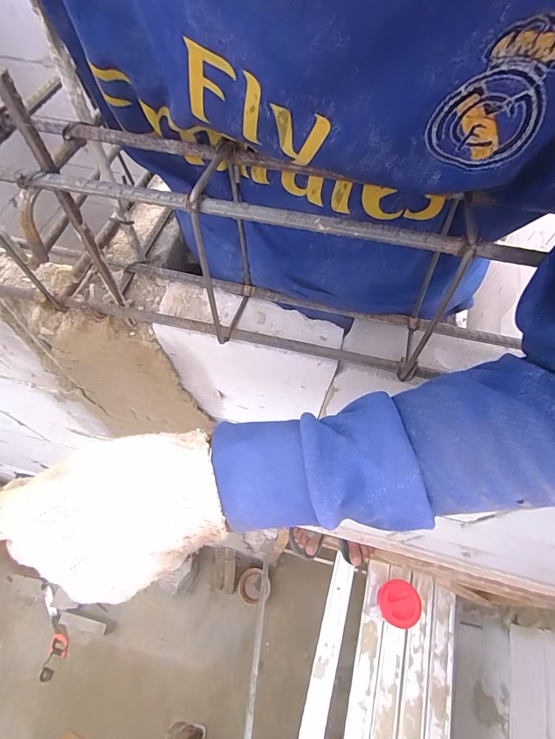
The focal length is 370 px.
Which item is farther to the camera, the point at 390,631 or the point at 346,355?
the point at 390,631

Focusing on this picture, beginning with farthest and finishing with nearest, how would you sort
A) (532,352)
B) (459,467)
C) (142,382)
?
1. (142,382)
2. (532,352)
3. (459,467)

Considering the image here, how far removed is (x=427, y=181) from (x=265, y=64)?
0.319 feet

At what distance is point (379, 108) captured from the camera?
164mm

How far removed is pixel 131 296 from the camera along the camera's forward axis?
14.18 inches

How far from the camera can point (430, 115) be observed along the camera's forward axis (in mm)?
158

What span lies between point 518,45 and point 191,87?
5.57 inches

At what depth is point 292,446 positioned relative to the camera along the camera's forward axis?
0.724ft

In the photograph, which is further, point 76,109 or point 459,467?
point 76,109

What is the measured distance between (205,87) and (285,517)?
0.237 meters

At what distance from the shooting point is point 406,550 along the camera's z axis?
3.254 ft

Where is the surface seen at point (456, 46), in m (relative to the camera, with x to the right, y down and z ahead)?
(0.064, -0.116, 0.134)

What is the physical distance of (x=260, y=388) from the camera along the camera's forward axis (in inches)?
16.03

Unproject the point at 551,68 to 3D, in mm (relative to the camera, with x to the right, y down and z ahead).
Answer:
(100, -109, 136)

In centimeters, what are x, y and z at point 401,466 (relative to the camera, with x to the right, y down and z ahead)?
(6.6, 5.1, 19.9)

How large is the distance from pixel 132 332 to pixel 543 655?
1551 mm

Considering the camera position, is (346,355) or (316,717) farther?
(316,717)

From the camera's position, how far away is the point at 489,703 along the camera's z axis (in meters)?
1.321

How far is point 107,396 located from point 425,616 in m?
1.358

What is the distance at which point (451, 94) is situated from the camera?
5.87 inches

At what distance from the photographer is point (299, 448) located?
0.218 meters

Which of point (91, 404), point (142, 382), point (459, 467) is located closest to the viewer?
point (459, 467)

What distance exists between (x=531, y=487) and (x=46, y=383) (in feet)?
1.828
